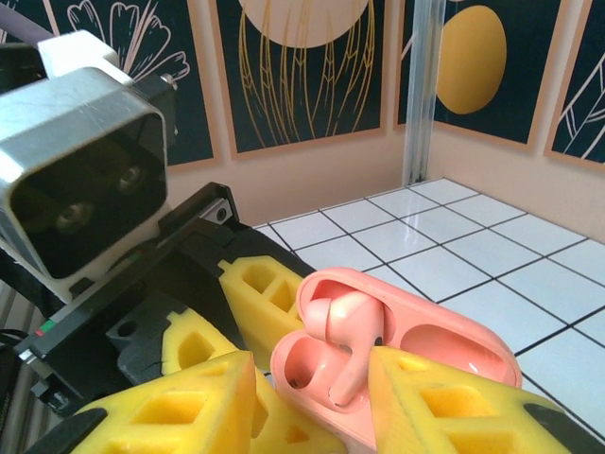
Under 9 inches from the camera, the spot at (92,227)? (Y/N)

Y

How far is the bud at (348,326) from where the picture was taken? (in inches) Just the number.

3.9

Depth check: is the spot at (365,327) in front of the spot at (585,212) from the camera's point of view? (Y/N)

Y

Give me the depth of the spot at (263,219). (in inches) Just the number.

29.1

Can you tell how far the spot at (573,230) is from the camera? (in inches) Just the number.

22.7

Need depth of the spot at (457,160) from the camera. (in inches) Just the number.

29.7

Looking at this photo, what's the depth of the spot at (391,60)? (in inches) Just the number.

28.4

